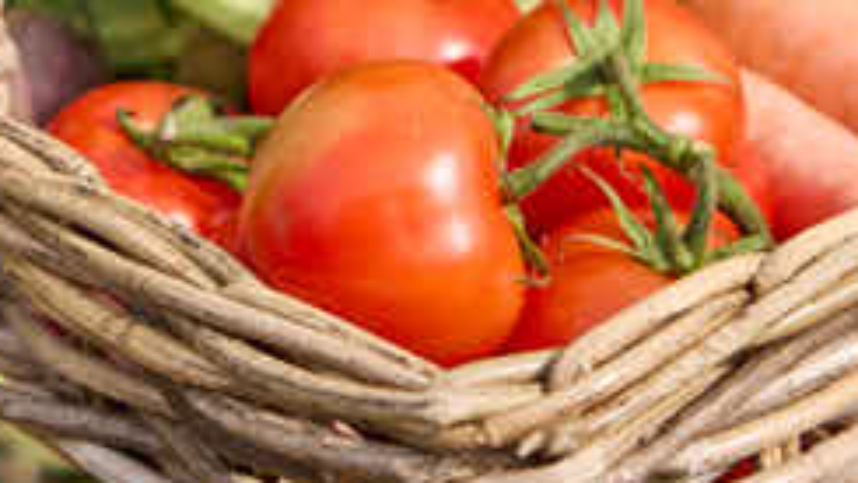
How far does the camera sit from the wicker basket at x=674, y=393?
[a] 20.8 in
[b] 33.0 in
[b]
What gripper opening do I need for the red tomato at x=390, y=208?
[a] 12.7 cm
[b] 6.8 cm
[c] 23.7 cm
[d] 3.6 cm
[b]
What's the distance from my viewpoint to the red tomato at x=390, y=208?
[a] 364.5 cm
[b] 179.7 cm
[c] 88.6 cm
[c]
